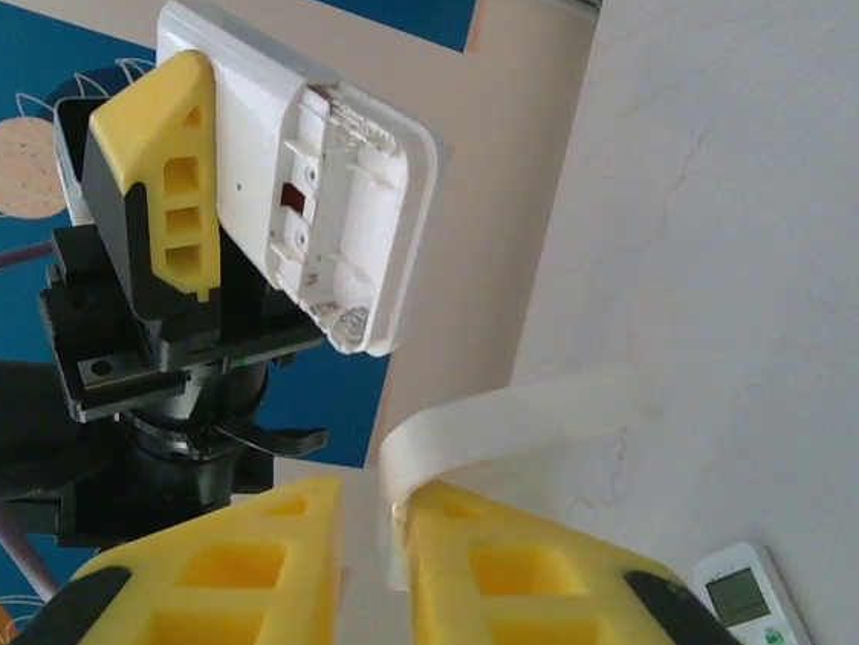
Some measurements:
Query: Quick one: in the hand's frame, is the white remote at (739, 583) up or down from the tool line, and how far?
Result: 0.264 meters down.
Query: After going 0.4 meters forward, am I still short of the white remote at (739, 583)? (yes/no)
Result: No.
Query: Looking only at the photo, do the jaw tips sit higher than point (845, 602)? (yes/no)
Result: Yes.
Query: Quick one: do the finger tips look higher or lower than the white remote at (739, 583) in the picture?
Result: Higher.
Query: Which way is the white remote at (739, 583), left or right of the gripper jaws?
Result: Right.
